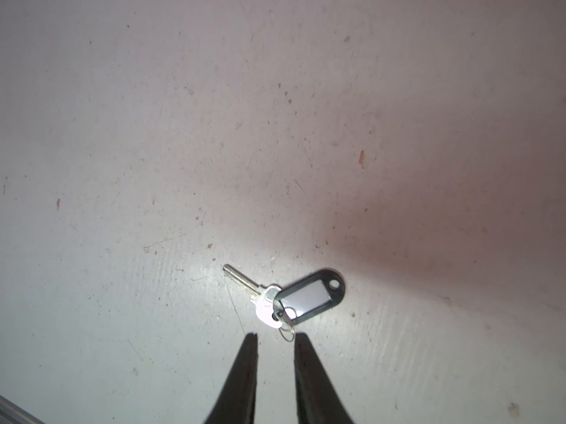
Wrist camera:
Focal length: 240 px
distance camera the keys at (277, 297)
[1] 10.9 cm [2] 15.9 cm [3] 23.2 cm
2
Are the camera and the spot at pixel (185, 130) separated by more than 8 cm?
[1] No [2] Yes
2
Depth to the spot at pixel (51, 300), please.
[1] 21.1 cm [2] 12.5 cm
1
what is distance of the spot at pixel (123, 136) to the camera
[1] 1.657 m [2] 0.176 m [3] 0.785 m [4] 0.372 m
2
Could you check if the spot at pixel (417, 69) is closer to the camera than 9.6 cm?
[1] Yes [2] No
2
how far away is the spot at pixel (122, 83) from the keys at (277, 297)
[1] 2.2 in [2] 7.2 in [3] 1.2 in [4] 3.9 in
2
